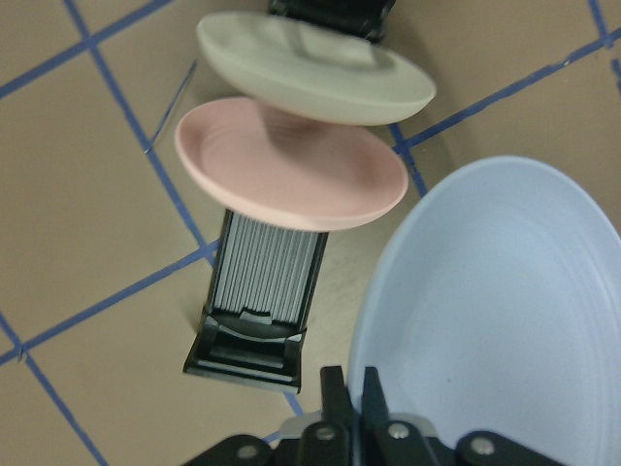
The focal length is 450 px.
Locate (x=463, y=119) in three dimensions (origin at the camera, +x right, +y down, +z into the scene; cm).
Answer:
(15.9, -12.0, 48.1)

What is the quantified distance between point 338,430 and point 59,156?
0.447 metres

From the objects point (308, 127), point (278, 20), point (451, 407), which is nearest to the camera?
point (451, 407)

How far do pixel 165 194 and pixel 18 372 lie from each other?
0.264m

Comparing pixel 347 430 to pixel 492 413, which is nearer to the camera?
pixel 347 430

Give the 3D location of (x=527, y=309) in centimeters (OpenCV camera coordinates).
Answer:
(10.0, 3.6, 21.0)

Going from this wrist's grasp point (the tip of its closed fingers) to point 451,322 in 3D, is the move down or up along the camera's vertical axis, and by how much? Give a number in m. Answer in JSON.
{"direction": "up", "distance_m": 0.019}

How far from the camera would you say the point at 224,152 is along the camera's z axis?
1.170 ft

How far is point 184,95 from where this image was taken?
0.447 m

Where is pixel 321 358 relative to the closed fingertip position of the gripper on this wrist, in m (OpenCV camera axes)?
(-0.004, 0.090, 0.367)

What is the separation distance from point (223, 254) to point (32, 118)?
0.763 ft

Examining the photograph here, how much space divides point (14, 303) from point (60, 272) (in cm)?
6.2

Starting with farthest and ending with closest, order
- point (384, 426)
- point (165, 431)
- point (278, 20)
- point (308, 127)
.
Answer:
1. point (165, 431)
2. point (308, 127)
3. point (278, 20)
4. point (384, 426)

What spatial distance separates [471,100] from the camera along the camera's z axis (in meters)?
0.478

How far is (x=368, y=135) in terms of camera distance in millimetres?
419

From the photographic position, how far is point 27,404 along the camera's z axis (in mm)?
510

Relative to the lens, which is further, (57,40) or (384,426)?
(57,40)

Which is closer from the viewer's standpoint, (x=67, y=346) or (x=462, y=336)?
(x=462, y=336)

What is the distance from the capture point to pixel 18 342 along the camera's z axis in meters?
0.491

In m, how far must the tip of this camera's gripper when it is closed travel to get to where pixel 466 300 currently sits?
0.072

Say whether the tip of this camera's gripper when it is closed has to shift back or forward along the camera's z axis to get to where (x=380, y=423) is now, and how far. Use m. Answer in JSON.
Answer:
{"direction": "back", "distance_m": 0.043}

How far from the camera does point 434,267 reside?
189mm

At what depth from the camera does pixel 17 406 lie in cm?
51.0

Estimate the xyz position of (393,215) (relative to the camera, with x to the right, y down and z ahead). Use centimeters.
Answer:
(8.7, -1.9, 49.7)

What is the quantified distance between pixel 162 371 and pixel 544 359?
423 millimetres

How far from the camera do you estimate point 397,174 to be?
1.193 feet

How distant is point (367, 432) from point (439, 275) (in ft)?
0.290
